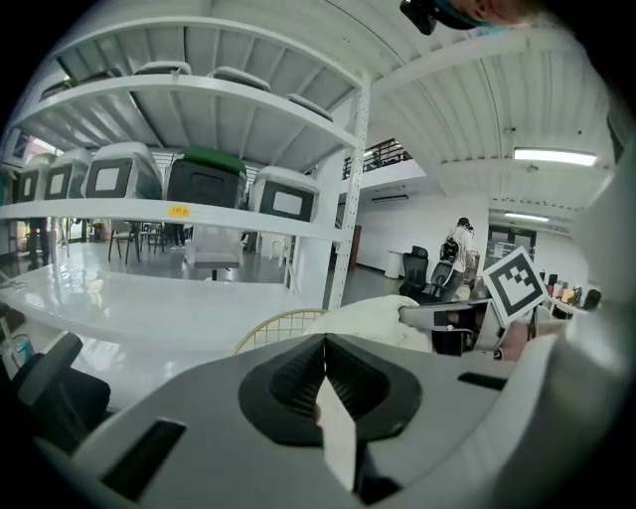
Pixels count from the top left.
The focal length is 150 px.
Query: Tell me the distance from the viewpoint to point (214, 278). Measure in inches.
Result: approximately 54.8 inches
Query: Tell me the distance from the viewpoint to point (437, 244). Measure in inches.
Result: approximately 133.8 inches
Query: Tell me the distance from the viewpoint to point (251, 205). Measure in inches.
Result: approximately 22.2 inches
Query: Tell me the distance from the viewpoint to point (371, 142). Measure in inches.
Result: approximately 153.4 inches
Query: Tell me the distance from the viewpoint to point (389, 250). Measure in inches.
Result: approximately 182.3 inches
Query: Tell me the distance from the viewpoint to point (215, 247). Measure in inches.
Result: approximately 48.0 inches
